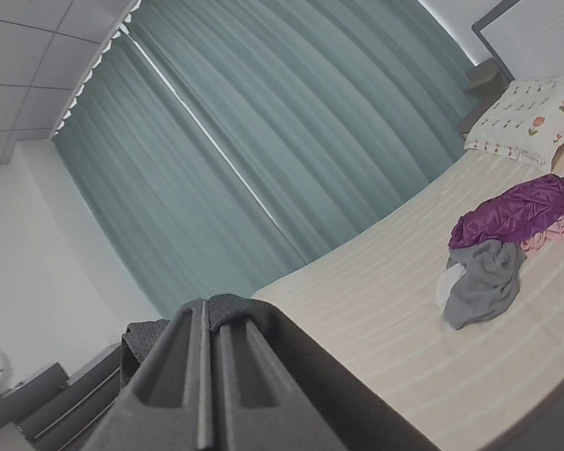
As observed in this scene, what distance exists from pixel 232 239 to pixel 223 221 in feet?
0.536

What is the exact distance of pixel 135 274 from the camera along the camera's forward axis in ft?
8.210

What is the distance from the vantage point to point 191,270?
2.301 meters

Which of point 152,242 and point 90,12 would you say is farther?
point 152,242

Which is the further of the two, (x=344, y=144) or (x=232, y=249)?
(x=232, y=249)

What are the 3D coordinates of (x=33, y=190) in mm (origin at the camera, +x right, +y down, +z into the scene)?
(-2465, -235, 1941)

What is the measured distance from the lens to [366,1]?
1.356 m

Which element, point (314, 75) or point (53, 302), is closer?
point (314, 75)

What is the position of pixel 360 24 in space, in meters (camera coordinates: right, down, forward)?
(0.571, -1.203, 1.419)

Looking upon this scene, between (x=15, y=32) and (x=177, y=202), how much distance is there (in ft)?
6.231

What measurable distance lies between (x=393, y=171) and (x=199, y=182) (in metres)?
1.384

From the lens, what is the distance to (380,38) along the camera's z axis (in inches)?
56.26

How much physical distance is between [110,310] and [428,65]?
10.283 feet

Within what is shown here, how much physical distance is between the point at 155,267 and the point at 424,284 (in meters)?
2.268

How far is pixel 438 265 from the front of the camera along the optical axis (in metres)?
0.839

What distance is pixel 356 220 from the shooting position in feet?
6.036

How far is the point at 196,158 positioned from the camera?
1.935m

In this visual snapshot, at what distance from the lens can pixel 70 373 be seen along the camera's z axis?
180.4cm

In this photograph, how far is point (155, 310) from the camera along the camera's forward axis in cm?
256.7

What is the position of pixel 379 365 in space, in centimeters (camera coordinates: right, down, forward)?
(25.5, 35.3, 67.2)

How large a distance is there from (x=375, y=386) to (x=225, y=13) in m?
2.155
